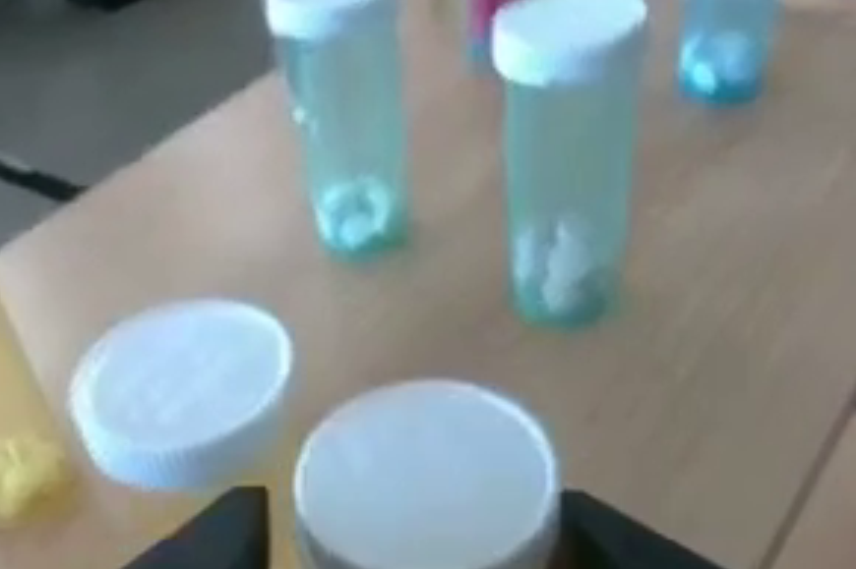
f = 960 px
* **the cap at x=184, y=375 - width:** 1.0 inches
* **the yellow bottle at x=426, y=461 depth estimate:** 3.7 inches
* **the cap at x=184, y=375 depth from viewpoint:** 4.4 inches
